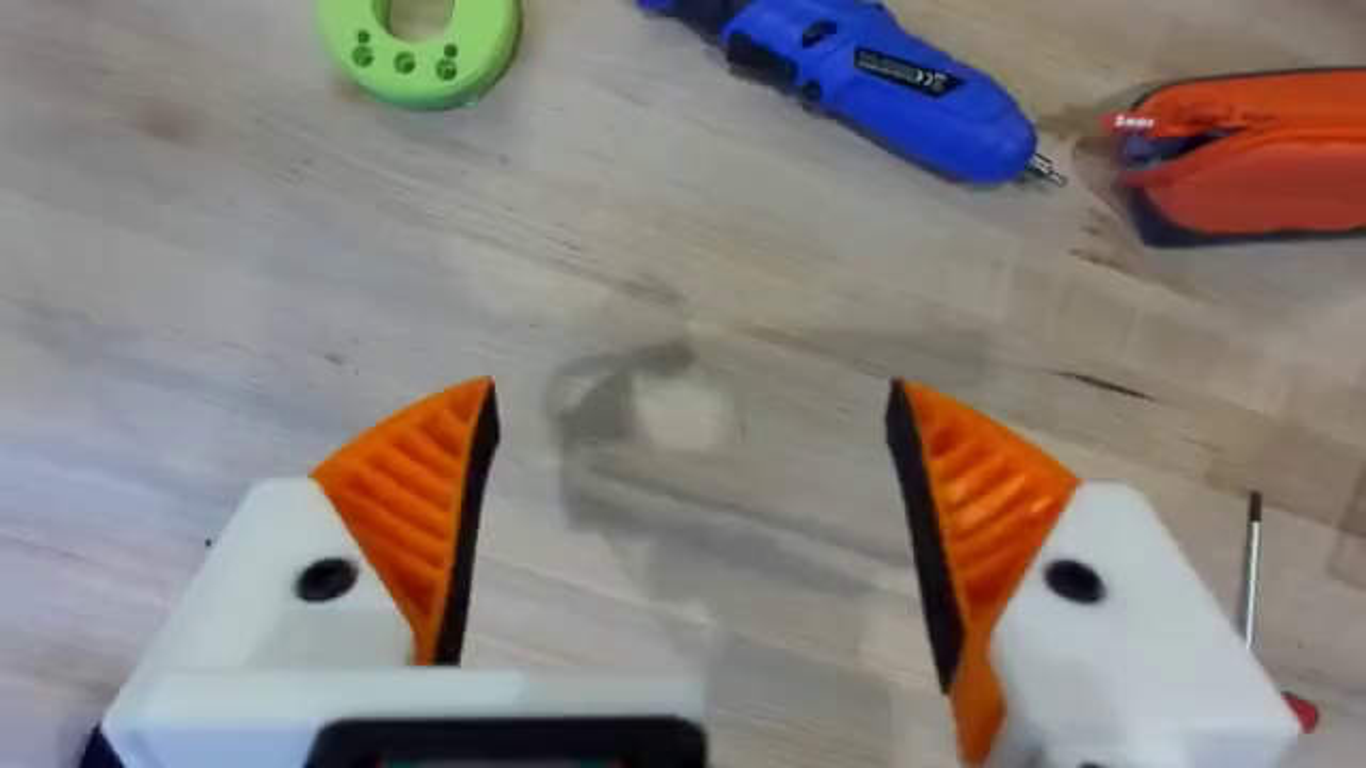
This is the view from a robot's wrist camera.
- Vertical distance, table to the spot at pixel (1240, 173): 7 centimetres
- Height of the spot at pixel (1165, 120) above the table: 6 centimetres
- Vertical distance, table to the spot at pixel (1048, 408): 0 centimetres
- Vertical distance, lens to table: 39 centimetres
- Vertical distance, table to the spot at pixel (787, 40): 4 centimetres
